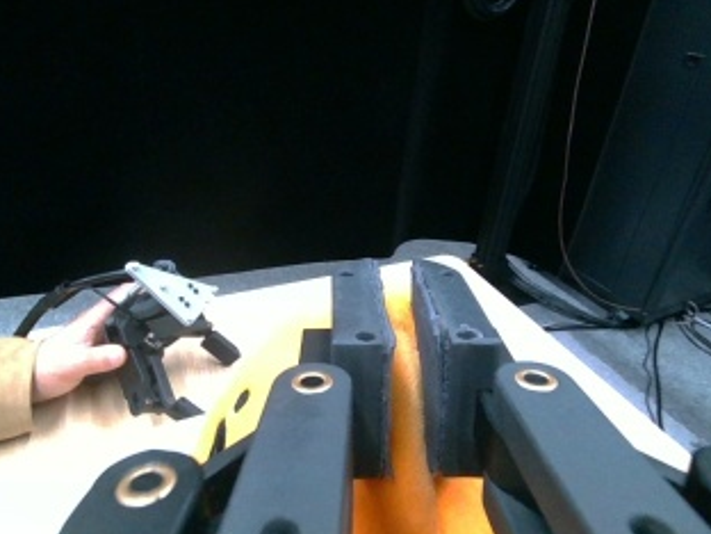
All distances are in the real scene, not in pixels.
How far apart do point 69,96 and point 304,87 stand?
0.547m

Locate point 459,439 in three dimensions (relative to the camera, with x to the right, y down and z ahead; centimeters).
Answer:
(1.7, 2.8, 8.1)

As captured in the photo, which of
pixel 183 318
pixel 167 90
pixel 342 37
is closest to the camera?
pixel 183 318

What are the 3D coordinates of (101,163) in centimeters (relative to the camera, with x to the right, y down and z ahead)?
(-62.0, -25.3, 119.3)

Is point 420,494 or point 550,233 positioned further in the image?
point 550,233

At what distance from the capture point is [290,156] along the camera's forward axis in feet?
4.419

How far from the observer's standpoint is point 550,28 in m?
1.400

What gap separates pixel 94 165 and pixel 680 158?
155.3 cm

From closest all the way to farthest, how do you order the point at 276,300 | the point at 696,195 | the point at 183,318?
the point at 183,318, the point at 276,300, the point at 696,195

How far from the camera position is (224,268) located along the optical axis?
1441 mm

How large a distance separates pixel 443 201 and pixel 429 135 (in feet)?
0.810

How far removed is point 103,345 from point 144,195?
919mm

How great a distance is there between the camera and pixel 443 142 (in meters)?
1.543

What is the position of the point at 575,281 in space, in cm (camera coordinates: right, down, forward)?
(77.5, 5.2, 175.2)

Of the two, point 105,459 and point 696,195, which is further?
point 696,195

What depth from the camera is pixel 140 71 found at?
1.120 m

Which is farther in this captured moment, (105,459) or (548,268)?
(548,268)

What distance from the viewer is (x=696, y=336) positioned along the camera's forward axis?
1.688 meters

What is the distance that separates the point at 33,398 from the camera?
42.9 centimetres

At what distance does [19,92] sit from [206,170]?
16.98 inches

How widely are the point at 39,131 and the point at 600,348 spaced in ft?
5.561

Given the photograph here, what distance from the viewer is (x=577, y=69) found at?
1.456 m

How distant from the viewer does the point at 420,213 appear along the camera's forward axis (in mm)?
1639
